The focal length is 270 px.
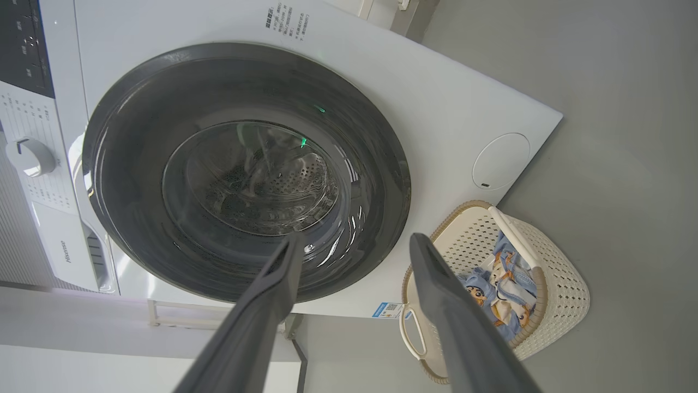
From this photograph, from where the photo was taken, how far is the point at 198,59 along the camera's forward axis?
0.286m

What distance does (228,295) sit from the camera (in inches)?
19.78

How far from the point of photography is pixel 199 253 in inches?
18.71

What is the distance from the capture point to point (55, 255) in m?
0.454

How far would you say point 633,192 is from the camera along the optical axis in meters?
0.341

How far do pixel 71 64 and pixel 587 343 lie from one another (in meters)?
0.745

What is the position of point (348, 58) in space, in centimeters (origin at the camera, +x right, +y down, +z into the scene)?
(0.1, -17.2, 33.5)

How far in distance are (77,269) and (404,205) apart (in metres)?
0.601

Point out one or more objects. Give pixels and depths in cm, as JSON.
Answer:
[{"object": "clothes", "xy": [499, 290], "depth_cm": 39.2}, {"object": "washing machine door", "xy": [251, 180], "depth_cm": 46.4}, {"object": "brand word", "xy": [62, 251], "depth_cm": 45.1}, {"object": "basket", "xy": [561, 273], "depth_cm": 33.6}, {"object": "grey floor", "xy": [627, 108], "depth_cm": 36.3}]

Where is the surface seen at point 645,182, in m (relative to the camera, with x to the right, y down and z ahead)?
(0.382, -0.019, 0.330)

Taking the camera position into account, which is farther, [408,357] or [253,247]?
[408,357]

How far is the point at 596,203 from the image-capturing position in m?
0.381

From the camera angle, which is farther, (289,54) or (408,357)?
(408,357)

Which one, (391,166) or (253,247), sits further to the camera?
(253,247)

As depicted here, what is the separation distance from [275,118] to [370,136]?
0.421 feet

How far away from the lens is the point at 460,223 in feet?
1.556

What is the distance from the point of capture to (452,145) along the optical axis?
424 mm

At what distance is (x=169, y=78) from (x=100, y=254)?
37.0cm
